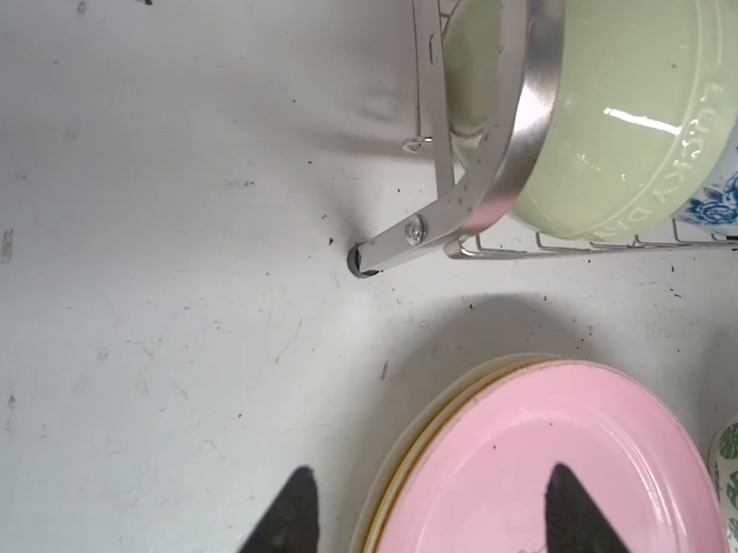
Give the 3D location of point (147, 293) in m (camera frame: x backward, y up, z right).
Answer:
(-0.215, -0.005, -0.088)

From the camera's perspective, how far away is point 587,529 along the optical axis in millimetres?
77

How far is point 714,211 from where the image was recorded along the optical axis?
0.653 ft

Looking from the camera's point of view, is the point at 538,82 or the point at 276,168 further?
the point at 276,168

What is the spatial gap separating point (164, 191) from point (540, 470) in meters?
0.217

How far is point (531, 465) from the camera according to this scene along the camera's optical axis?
0.820ft

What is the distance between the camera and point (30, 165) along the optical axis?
20.3cm

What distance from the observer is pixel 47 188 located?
20.4 centimetres

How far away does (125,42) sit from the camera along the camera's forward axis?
215 mm

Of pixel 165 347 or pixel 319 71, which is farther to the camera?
pixel 319 71

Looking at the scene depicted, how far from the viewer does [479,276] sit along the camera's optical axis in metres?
0.269

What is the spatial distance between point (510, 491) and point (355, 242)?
0.136m

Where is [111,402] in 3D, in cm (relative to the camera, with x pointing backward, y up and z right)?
(-20.9, -4.3, -9.6)

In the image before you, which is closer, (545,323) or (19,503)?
(19,503)

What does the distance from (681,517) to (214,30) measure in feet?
1.095

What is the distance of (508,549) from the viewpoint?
9.55 inches

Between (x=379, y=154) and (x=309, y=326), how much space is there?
0.089 metres

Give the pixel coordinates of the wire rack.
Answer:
(526, 86)
